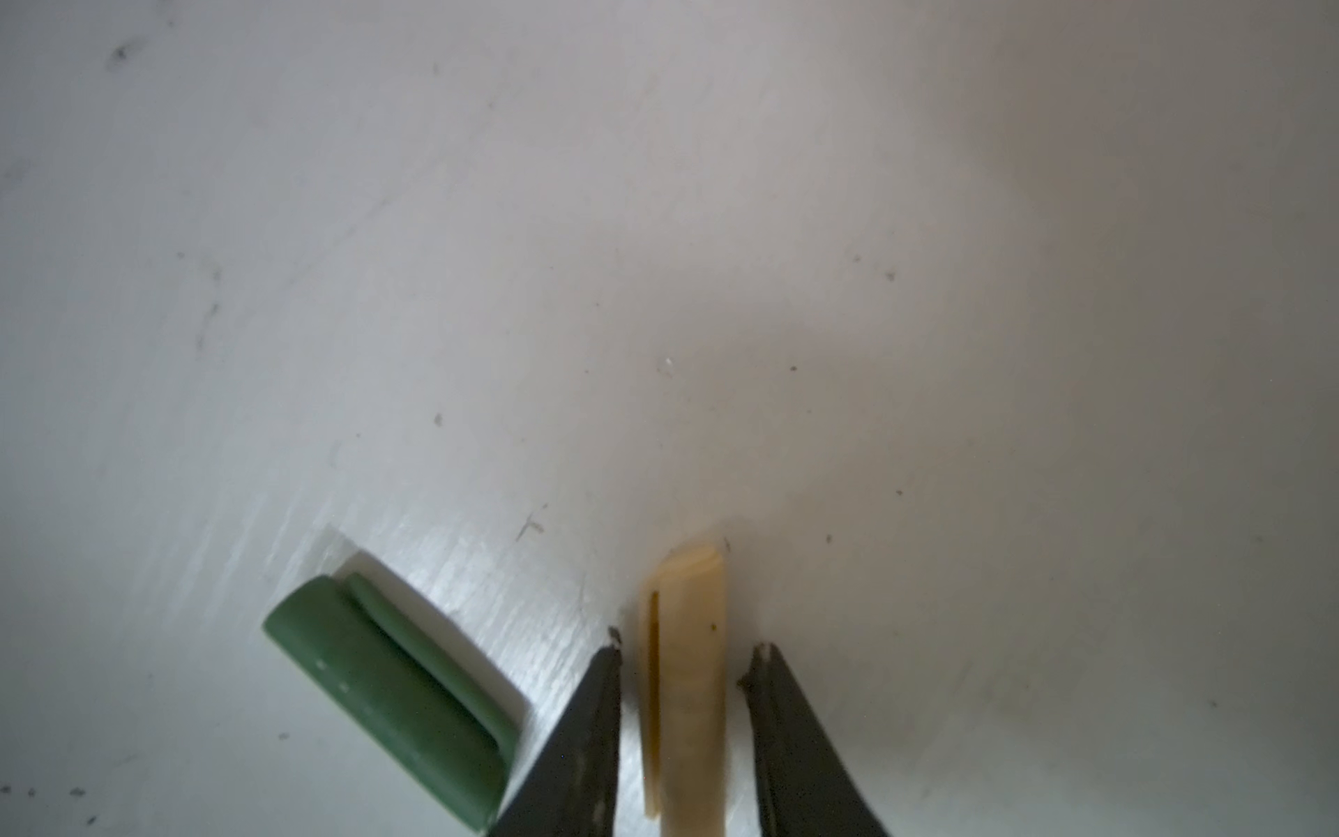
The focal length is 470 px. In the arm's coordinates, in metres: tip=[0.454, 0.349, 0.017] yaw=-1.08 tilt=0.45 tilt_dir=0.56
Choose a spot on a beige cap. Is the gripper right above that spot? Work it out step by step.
Beige cap: pixel (692, 616)
Where the gripper would land: (681, 673)
Offset right in the image ~ 0.002 m
Offset up in the image ~ 0.014 m
Image right, in the arm's axes = (cos(yaw), sin(yaw)) = (cos(-1.08), sin(-1.08)) = (0.471, -0.882)
Image up, in the arm's axes = (-sin(yaw), cos(yaw)) = (0.882, 0.471)
Move = offset right * image right + offset up * image up = 0.002 * (0.471, -0.882) + 0.014 * (0.882, 0.471) = (0.013, 0.005) m
Target = tip + move = (0.454, 0.349) + (0.013, 0.005) = (0.467, 0.354) m
Distance to move = sqrt(0.013**2 + 0.005**2) = 0.014 m
Lined up (within 0.02 m)? 0.014 < 0.02, so yes
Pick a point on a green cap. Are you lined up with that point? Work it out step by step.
Green cap: pixel (391, 696)
Where the gripper would land: (681, 673)
Offset right in the image ~ -0.057 m
Offset up in the image ~ -0.002 m
Image right, in the arm's axes = (cos(yaw), sin(yaw)) = (cos(-1.08), sin(-1.08)) = (0.471, -0.882)
Image up, in the arm's axes = (-sin(yaw), cos(yaw)) = (0.882, 0.471)
Move = offset right * image right + offset up * image up = -0.057 * (0.471, -0.882) + (-0.002) * (0.882, 0.471) = (-0.029, 0.049) m
Target = tip + move = (0.454, 0.349) + (-0.029, 0.049) = (0.425, 0.398) m
Distance to move = sqrt((-0.029)**2 + 0.049**2) = 0.057 m
Lined up (within 0.02 m)? 0.057 >= 0.02, so no
